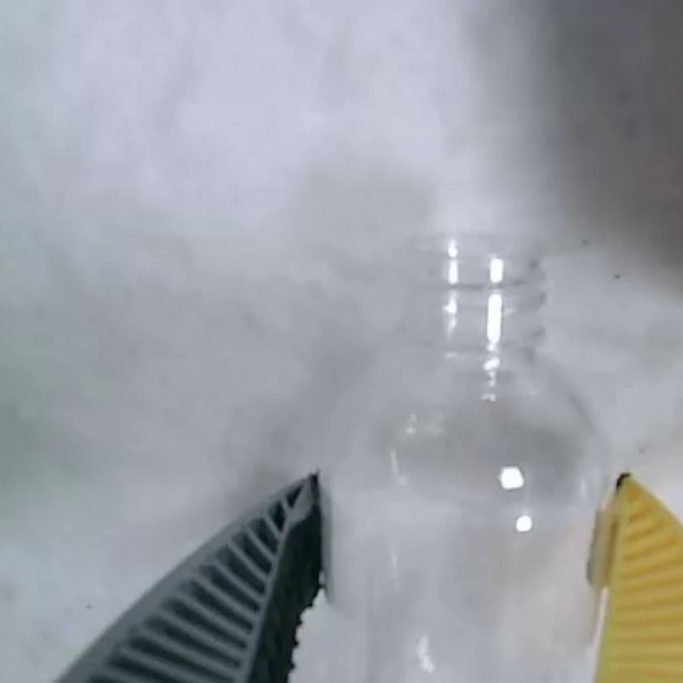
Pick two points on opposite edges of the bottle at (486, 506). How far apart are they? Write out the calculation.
True size ≈ 4.2 cm
Endpoints: (329, 506), (599, 506)
Size in the image = 599 − 329 = 270 px
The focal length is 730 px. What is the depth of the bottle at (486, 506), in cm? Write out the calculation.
Depth = focal length × true size / size in the image = 730 × 4.2 / 270 = 11.4 cm
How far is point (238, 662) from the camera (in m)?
0.087
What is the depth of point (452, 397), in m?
0.113
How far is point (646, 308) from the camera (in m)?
0.117
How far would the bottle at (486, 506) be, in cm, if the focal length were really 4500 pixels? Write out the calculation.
Depth = focal length × true size / size in the image = 4500 × 4.2 / 270 = 70.0 cm
